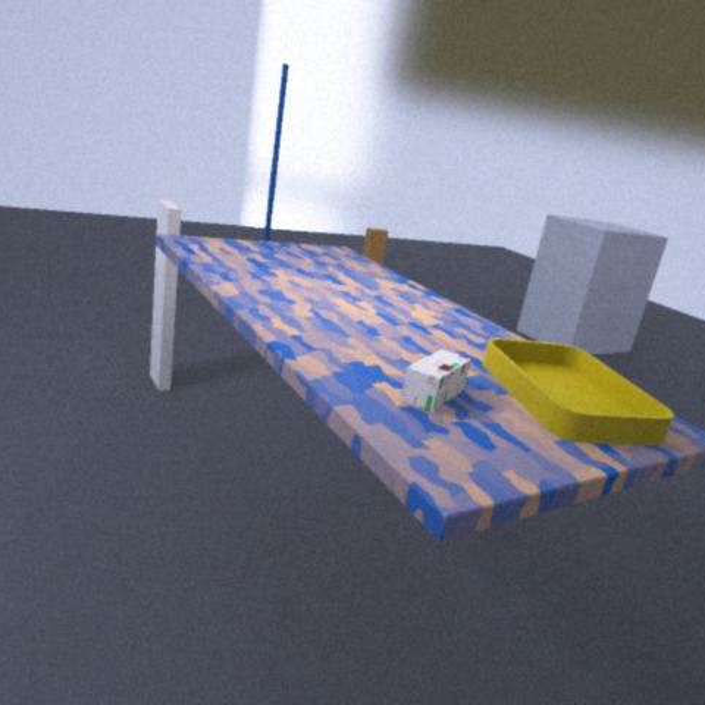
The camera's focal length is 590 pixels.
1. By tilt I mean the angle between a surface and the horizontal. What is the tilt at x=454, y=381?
89°
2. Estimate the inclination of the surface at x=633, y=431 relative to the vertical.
0°
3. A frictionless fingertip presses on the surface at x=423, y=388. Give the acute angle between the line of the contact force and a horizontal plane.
0°
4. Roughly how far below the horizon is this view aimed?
20°
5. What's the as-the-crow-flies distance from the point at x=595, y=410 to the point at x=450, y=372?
24.6 centimeters
